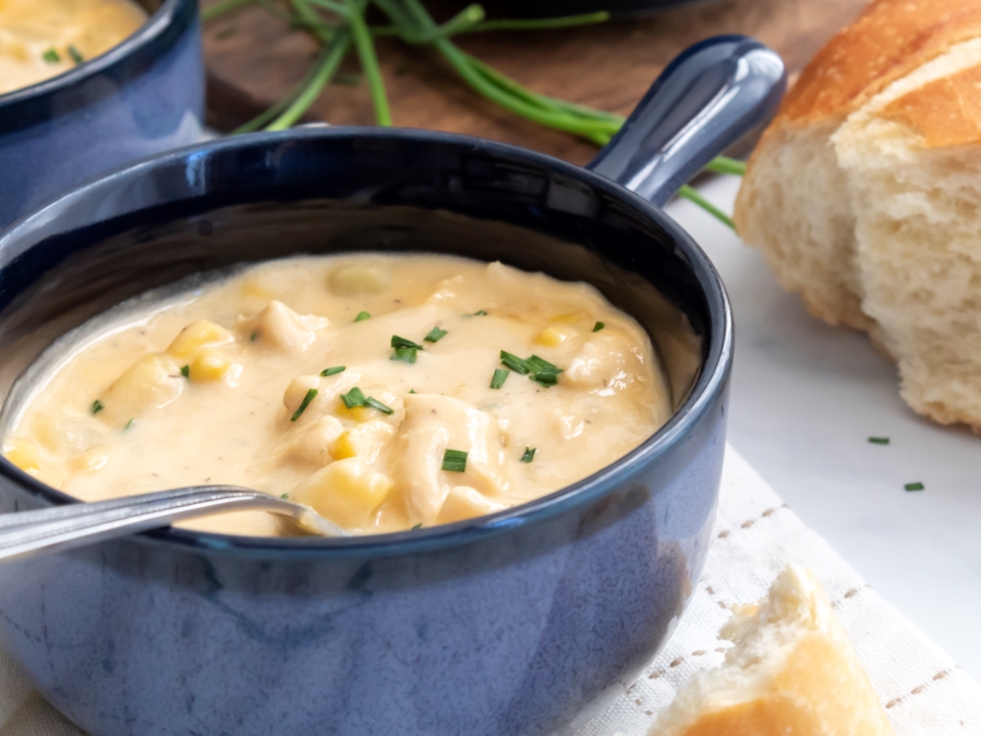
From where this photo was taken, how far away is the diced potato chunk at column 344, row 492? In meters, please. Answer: Approx. 0.28 meters.
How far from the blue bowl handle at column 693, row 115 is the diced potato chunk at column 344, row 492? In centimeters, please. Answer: Approx. 12 centimeters.
